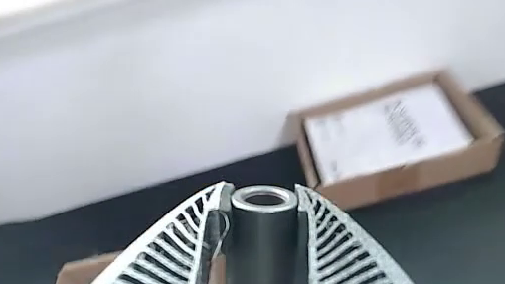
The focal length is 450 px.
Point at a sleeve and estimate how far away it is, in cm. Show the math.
Pixel: (263, 279)
Edges: (227, 256), (295, 262)
Size in pixels = sqrt((295 - 227)^2 + (262 - 256)^2) = 68 px
Real size: about 1.9 cm
Distance from the camera = focal length * real size / size in pixels = 450 * 1.9 / 68 = 12.6 cm
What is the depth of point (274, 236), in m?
0.119
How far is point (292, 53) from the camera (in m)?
0.458
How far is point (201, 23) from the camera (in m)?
0.417
